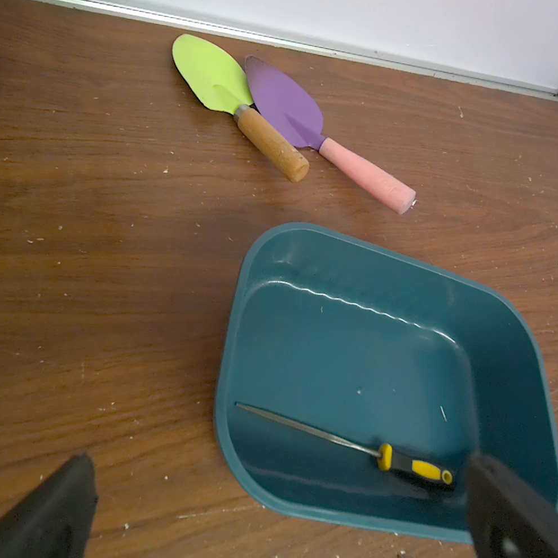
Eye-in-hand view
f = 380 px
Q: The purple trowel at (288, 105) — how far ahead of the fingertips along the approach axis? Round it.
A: About 0.36 meters.
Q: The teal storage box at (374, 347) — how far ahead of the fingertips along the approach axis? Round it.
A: About 0.19 meters.
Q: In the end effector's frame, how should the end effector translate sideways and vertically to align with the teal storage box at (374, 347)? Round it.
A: 0.08 meters right, then 0.12 meters down.
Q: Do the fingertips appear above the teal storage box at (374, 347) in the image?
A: No.
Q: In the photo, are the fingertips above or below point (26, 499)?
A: Above.
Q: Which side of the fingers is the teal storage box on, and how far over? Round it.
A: 0.08 meters right.
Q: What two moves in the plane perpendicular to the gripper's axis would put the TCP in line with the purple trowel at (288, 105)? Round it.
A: 0.01 meters right, then 0.03 meters up.
